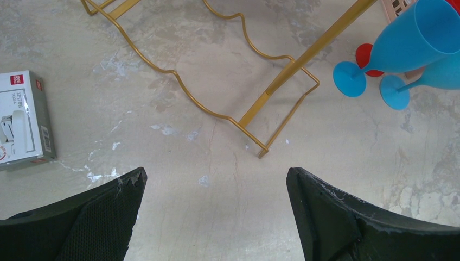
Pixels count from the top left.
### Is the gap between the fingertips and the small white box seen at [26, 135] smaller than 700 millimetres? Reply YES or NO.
YES

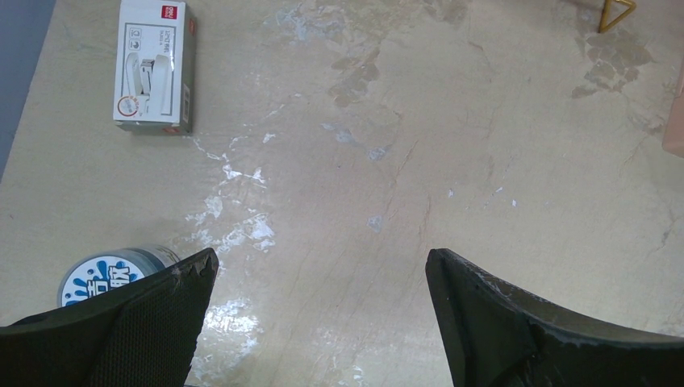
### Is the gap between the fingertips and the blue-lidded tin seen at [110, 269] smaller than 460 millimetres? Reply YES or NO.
YES

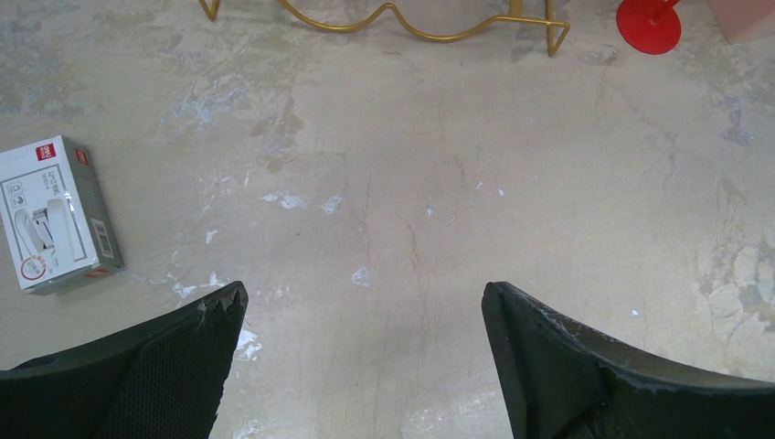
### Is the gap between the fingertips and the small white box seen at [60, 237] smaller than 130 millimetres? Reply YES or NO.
NO

